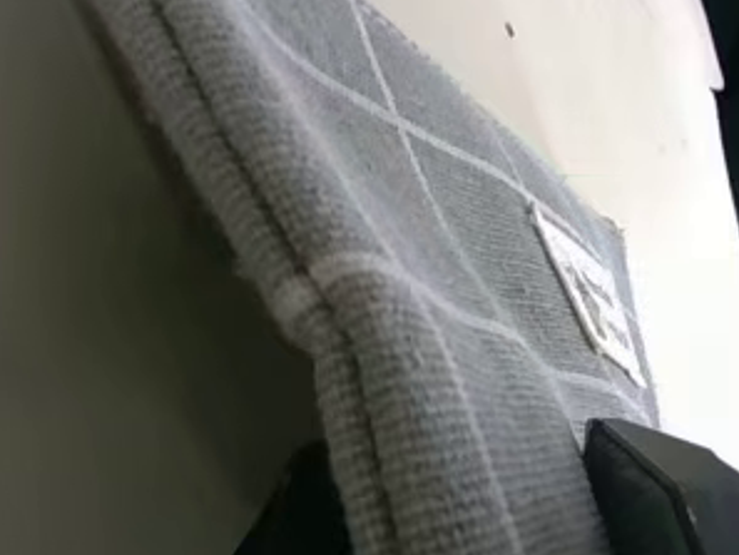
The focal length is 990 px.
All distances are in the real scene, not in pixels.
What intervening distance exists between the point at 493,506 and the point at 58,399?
0.04m

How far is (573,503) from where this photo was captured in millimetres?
73

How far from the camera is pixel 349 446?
0.06 meters

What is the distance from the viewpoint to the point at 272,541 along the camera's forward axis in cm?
6.6

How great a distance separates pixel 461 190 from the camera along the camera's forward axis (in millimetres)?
133

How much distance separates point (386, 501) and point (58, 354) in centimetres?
3.5

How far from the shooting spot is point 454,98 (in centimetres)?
14.2

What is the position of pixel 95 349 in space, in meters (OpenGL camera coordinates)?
(-0.024, -0.006, -0.086)

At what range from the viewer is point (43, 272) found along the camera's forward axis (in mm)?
83

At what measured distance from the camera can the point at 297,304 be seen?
0.218 ft

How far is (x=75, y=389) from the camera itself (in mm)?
84

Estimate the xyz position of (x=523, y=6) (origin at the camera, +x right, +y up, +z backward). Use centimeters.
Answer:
(3.9, 6.9, -25.9)

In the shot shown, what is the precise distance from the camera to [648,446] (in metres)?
0.08

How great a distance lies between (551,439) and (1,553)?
0.04 meters

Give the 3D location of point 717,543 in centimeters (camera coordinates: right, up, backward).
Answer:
(2.4, -1.8, -6.4)
